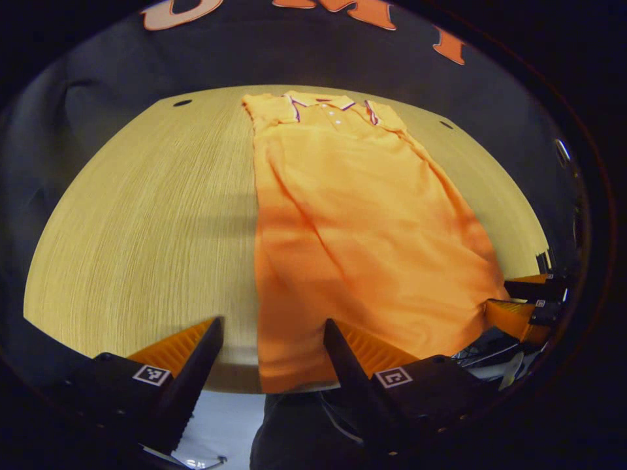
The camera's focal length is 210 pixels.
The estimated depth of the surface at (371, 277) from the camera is 16.2 centimeters.
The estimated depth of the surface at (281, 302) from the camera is 14.3 centimeters.
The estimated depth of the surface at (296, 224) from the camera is 18.2 centimeters.
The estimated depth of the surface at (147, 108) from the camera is 35.3 centimeters.
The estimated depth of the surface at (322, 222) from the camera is 18.6 centimeters.
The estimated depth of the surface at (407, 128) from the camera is 37.8 centimeters.
